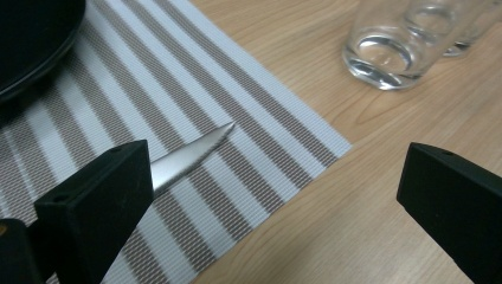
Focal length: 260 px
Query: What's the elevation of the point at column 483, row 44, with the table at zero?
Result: ~0 cm.
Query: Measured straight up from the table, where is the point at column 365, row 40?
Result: ~3 cm.
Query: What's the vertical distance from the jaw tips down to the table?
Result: ~4 cm.
